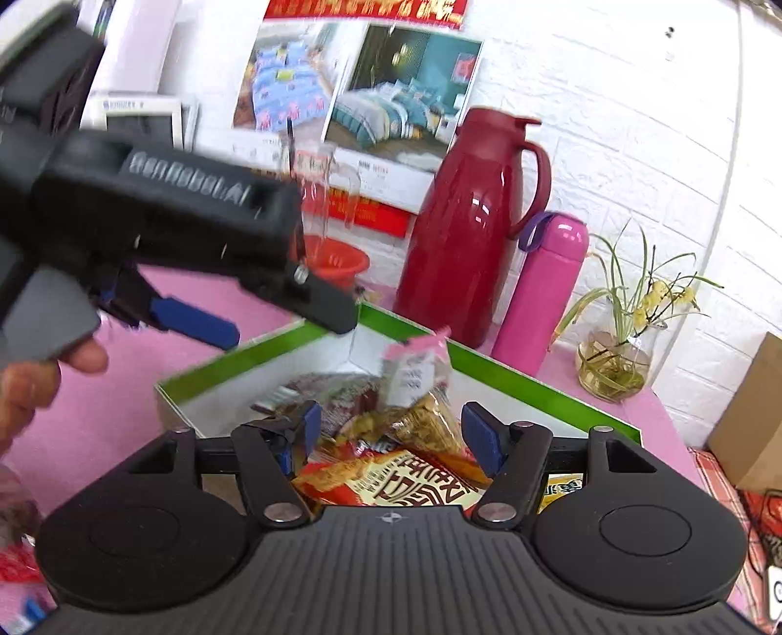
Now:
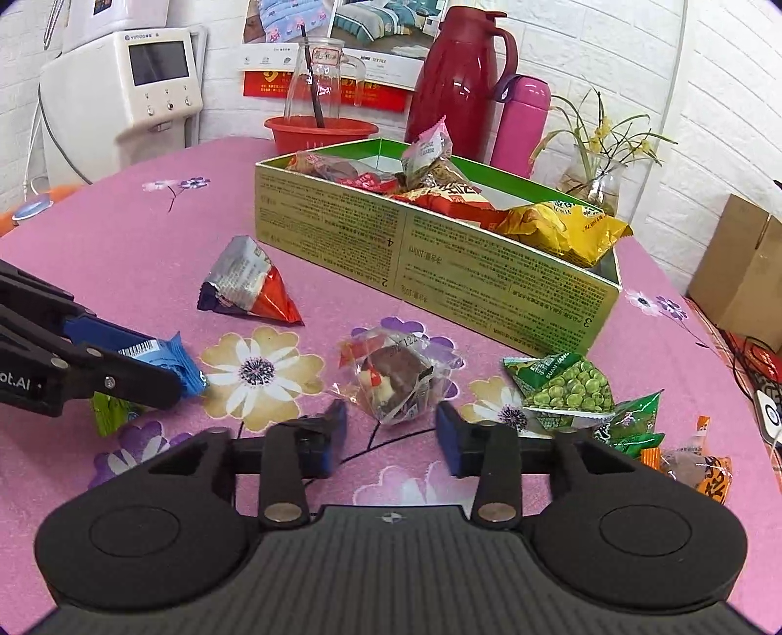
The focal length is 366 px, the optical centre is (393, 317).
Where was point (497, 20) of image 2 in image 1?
[528, 129]
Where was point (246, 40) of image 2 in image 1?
[235, 124]
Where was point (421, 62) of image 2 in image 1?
[430, 177]
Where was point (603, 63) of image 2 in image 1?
[648, 185]
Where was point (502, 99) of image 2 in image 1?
[527, 245]
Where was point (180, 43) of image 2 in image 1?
[167, 117]
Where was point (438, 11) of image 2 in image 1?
[455, 110]
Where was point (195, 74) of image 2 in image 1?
hidden
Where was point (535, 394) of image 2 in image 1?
out of view
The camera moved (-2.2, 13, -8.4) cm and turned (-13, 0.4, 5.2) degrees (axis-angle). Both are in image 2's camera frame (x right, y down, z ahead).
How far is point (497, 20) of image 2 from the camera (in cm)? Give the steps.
Same point in image 1: (528, 129)
Lens distortion: too large to triangulate
Depth ~ 45.2 cm
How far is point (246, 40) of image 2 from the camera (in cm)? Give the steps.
Same point in image 1: (235, 124)
Lens distortion: too large to triangulate
Depth ~ 53.3 cm
